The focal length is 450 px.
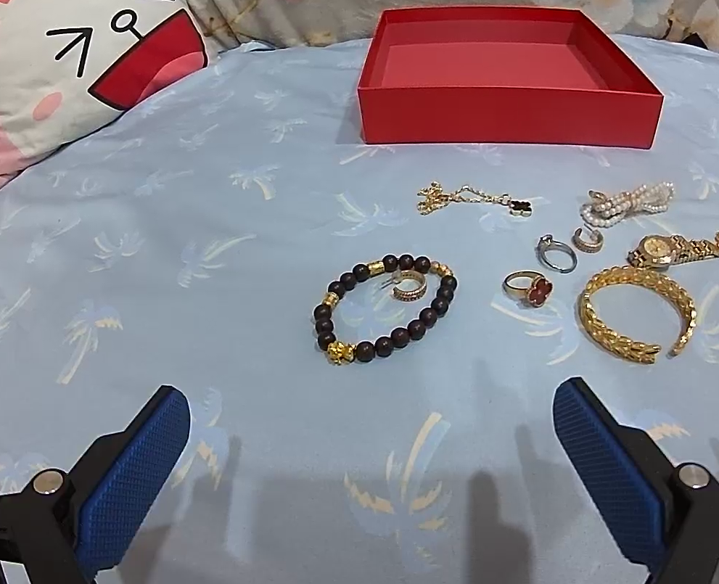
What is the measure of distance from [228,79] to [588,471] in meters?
0.55

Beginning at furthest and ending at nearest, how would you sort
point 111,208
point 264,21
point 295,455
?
point 264,21, point 111,208, point 295,455

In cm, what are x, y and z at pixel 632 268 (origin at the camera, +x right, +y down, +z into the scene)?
(14.0, -1.0, 19.8)

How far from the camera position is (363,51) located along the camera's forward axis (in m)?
0.51

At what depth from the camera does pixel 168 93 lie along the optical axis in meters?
0.49

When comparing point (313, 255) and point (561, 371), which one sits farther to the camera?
point (313, 255)

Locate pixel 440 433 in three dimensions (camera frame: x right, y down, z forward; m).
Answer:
(0.029, 0.052, 0.156)

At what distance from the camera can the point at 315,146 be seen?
343 millimetres

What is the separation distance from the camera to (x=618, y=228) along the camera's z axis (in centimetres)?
23.0

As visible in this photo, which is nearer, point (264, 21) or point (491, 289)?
point (491, 289)

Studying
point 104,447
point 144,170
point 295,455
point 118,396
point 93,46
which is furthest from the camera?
point 93,46

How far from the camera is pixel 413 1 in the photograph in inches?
20.61

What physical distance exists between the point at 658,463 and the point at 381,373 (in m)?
0.12

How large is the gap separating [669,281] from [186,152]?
0.38 meters

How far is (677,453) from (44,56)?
0.65 meters

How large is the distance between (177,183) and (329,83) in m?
0.21

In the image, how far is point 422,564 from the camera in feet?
0.40

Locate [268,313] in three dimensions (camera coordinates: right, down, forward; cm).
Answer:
(-4.4, 1.1, 21.1)

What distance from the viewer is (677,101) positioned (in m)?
0.34

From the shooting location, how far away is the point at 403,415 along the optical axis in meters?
0.16

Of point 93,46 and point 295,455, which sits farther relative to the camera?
point 93,46

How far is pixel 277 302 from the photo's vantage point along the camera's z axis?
21.5 centimetres

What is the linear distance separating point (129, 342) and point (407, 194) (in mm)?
186
